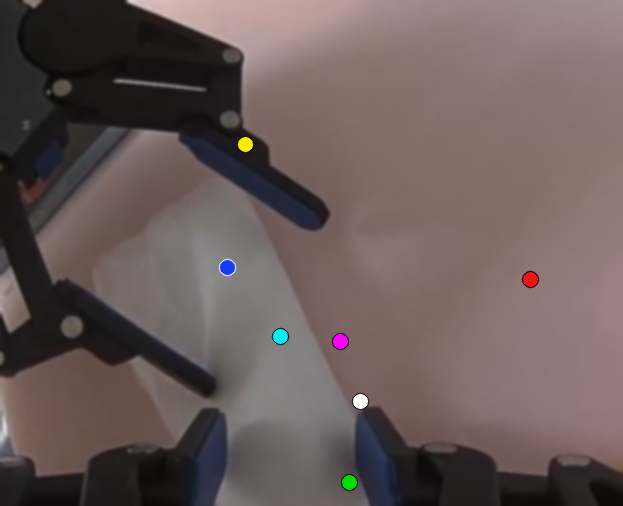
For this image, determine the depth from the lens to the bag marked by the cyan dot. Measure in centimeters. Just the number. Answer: 21.1
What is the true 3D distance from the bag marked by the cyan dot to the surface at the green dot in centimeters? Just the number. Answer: 6.2
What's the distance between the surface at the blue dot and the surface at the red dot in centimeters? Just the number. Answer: 11.8
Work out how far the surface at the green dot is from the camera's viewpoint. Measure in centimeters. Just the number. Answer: 16.8
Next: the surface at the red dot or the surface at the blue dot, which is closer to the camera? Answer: surface at the red dot
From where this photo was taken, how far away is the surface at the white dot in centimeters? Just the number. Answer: 18.9
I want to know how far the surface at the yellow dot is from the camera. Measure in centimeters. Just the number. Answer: 21.7
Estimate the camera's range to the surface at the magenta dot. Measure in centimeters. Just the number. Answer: 20.6
